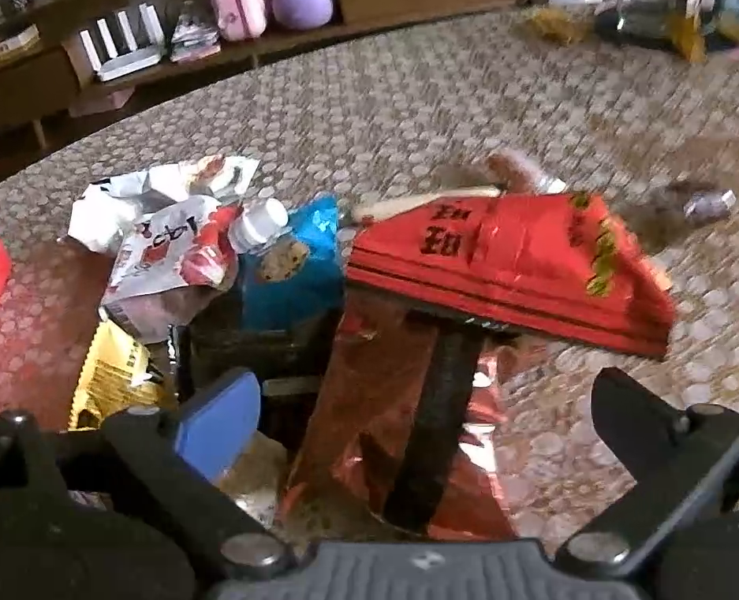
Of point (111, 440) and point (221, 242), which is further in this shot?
point (221, 242)

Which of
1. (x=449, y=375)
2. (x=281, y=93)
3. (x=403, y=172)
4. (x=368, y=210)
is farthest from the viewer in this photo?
(x=281, y=93)

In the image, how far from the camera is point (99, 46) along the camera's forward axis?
5.381ft

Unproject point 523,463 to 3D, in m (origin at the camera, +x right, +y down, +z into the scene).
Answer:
(0.056, 0.062, 0.208)

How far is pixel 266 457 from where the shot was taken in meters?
0.203

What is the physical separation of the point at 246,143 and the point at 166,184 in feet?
0.389

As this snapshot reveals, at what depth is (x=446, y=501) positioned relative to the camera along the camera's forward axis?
17.5cm

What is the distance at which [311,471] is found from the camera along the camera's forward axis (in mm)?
177

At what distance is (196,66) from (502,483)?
1678 millimetres

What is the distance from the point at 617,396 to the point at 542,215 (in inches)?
3.71

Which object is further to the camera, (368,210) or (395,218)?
(368,210)

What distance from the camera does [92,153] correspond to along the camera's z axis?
0.485 m

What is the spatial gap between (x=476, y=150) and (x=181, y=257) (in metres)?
0.192

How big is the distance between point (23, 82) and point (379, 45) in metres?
1.621

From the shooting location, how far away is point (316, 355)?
0.228 m

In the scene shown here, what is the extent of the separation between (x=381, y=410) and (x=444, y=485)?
30mm

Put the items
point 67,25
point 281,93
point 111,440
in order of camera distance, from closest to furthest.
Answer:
point 111,440, point 281,93, point 67,25

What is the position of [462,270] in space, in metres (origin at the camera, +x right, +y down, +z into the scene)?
(0.030, -0.010, 0.188)

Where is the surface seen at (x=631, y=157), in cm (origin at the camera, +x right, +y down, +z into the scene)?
(15.7, -8.4, 32.3)

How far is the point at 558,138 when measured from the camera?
13.82 inches

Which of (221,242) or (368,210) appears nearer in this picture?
(221,242)

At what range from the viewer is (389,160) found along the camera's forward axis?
1.219 ft

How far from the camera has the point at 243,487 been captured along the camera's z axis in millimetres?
197
